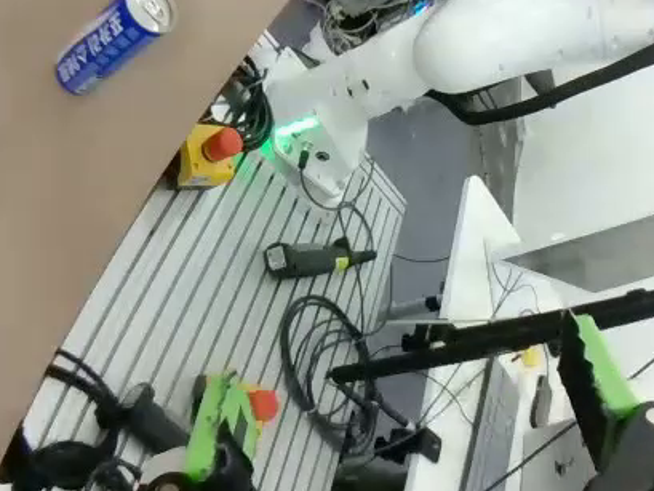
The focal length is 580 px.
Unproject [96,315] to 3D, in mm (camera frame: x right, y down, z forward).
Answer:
(-264, 83, 628)

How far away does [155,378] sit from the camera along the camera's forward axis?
670 mm

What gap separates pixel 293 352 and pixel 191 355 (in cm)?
18.7

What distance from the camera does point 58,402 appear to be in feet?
1.866

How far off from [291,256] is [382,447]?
0.339 m

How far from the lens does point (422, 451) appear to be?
0.853 meters

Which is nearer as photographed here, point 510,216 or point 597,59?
point 597,59

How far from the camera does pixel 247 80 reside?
2.816 feet

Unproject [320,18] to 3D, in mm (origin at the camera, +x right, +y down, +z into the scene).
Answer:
(-40, -1079, 2619)

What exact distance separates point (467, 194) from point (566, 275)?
28.0cm

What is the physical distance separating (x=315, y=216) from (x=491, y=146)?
3.137 metres

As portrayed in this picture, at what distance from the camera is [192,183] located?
743 millimetres

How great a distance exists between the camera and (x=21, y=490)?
0.479 metres

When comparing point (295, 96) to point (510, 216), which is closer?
point (295, 96)

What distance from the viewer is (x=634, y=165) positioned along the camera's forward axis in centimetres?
313.0

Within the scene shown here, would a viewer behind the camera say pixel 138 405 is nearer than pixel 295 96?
Yes

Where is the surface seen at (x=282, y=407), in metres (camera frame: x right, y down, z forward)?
(-0.066, 0.235, 0.820)

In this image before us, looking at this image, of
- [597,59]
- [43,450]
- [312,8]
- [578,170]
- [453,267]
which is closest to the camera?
[43,450]

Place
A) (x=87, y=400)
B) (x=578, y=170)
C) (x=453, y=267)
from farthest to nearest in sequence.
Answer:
(x=578, y=170) > (x=453, y=267) > (x=87, y=400)

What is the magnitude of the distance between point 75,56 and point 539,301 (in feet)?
3.884

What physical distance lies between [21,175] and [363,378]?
46.5cm

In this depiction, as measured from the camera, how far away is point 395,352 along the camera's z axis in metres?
1.050

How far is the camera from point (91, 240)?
1.632 feet
